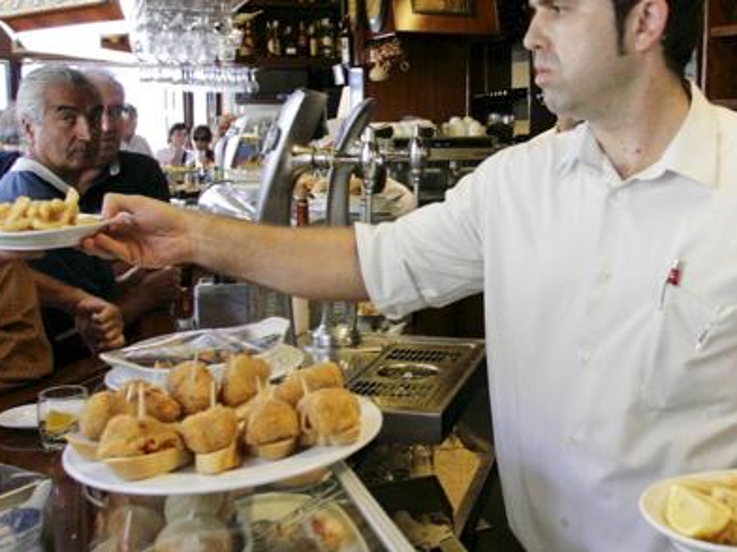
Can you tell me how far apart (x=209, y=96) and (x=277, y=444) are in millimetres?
10756

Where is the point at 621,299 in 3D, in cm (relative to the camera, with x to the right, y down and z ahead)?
(40, 4, 150)

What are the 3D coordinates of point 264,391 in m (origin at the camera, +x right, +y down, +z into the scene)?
(-0.12, 0.14, 1.11)

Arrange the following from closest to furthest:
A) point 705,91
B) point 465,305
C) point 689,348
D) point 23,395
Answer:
point 689,348, point 23,395, point 705,91, point 465,305

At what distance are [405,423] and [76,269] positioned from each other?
169 cm

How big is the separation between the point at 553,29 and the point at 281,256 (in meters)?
0.63

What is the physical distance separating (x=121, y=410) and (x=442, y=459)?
4.35ft

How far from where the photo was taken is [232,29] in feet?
16.7

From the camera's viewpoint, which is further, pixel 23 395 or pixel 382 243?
pixel 23 395

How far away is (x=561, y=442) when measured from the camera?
1554 millimetres

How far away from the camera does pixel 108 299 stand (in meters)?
3.19

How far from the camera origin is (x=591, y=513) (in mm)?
1525

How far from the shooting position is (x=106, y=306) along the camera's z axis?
260 centimetres

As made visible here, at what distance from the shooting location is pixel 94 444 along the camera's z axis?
1.04 m

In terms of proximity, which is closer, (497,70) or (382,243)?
(382,243)

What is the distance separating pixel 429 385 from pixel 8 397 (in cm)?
100

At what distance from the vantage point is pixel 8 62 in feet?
33.4

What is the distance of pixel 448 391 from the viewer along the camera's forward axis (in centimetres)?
189

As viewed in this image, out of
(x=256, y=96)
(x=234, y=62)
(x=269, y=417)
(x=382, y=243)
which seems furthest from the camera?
(x=256, y=96)

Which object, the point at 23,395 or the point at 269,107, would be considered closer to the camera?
the point at 23,395

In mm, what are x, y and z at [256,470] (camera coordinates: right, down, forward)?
(-116, 203, 991)

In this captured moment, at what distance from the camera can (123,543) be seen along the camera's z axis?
3.20 ft

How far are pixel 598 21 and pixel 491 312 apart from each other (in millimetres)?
528
